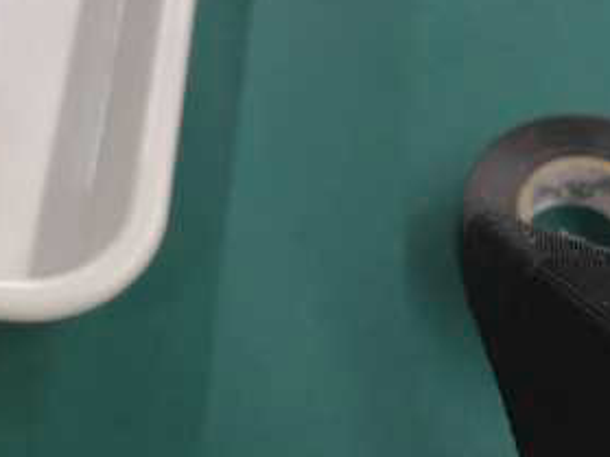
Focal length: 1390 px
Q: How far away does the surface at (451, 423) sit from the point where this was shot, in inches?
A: Approx. 14.3 inches
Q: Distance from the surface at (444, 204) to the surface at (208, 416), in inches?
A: Approx. 3.7 inches
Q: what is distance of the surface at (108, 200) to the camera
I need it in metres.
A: Approx. 0.386 metres
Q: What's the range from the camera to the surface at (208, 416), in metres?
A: Approx. 0.364 metres
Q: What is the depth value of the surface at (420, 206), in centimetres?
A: Approx. 40.1 centimetres
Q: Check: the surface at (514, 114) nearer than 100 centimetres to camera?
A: Yes
